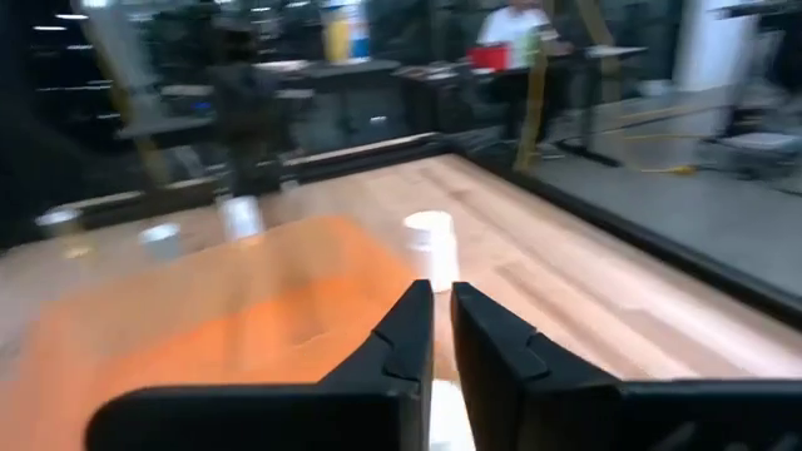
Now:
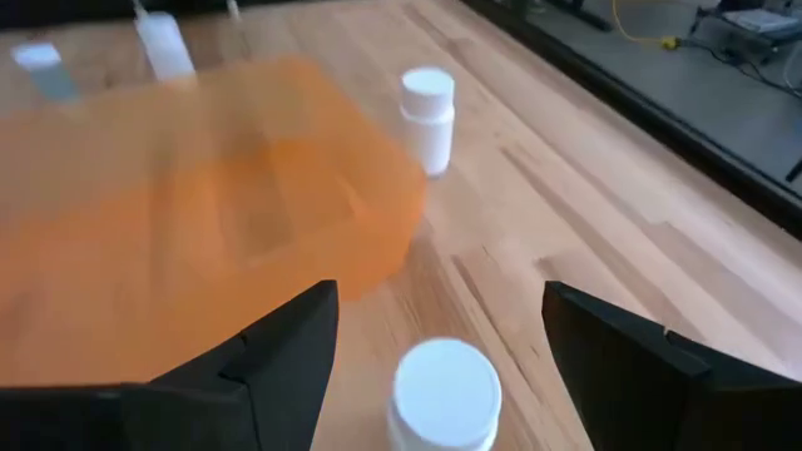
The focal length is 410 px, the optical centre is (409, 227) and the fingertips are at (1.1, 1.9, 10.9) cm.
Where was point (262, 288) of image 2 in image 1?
[303, 365]
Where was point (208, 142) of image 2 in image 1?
[267, 282]
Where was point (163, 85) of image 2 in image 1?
[236, 246]
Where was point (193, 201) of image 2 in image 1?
[255, 325]
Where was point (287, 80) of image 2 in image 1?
[327, 231]
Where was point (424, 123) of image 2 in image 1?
[426, 250]
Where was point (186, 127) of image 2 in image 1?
[252, 272]
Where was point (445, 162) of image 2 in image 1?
[451, 280]
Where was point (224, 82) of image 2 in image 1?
[281, 239]
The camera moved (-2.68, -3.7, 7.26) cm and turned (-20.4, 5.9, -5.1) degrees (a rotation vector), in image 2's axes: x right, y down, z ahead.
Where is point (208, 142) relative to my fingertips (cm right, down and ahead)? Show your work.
Same point in image 1: (267, 282)
Lens distortion: small, but the parallax is too slight for a reliable depth
Estimated depth ~ 30.6 cm
Right of the camera = (x - centre x) * depth / focal length = (208 - 409) * 30.6 / 410 = -15.0 cm
Down from the camera = (y - centre y) * depth / focal length = (142 - 227) * 30.6 / 410 = -6.3 cm
From the fingertips = (right, down, depth) - fingertips = (-15.0, -6.3, 30.6) - (1.1, 1.9, 10.9) = (-16.1, -8.2, 19.7) cm
Between the fingers? no
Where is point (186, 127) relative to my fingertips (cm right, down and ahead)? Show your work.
Same point in image 1: (252, 272)
Lens distortion: small
With the camera's turn undone = (252, 272) rotated by (20.4, -5.9, 5.1) degrees = (198, 105)
Disparity in y = 105 - 127 = -22 px
Pixels from centre = 105 - 227 = -122 px
Depth = (focal length * move down - pixels from centre * move ahead) / disparity = (410 * (-3.7) - (-122) * 7.26) / (-22) = (-1517 - (-885.72)) / (-22) = -631.28 / (-22) = 28.7 cm
Right of the camera ~ -15.7 cm
Down from the camera ~ -7.1 cm
From the fingertips = (right, down, depth) - fingertips = (-15.7, -7.1, 28.7) - (1.1, 1.9, 10.9) = (-16.8, -9.0, 17.8) cm
Between the fingers? no
